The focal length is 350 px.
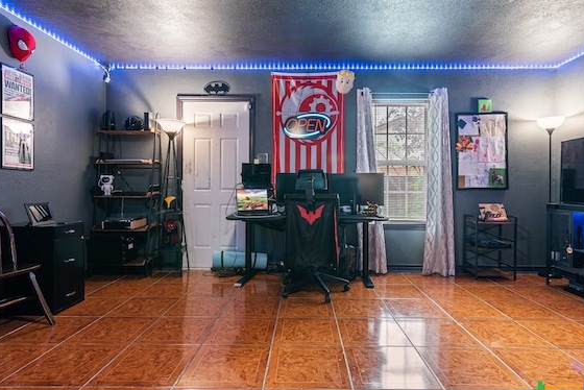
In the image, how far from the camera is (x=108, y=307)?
3.17 m

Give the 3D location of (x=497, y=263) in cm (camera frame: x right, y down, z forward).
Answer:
(269, 89, 453)

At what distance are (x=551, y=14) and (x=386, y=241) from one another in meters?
2.92

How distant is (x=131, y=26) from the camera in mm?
3438

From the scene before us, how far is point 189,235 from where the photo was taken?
4662 mm

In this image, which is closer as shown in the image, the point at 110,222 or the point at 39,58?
the point at 39,58

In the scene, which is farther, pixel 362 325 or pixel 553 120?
pixel 553 120

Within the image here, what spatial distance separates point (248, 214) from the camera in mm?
3893

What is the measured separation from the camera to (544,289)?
380 cm

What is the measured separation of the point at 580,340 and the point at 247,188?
3268 mm

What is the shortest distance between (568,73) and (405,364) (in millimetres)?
4316

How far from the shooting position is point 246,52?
413 centimetres

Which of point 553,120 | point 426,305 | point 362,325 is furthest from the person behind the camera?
point 553,120

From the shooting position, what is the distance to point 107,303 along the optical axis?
10.7 feet

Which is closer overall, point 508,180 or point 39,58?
point 39,58

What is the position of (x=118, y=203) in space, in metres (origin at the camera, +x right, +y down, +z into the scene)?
(-2.29, 0.11, 4.58)

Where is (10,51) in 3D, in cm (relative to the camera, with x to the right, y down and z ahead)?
(-256, -131, 314)

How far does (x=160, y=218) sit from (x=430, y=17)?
12.4 feet

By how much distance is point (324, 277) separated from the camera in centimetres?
379

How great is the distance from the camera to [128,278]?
13.7ft

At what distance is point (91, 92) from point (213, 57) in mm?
1611

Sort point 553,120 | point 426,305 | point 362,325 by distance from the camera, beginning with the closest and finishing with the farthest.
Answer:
point 362,325
point 426,305
point 553,120

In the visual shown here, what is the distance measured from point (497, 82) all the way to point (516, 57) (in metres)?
0.39
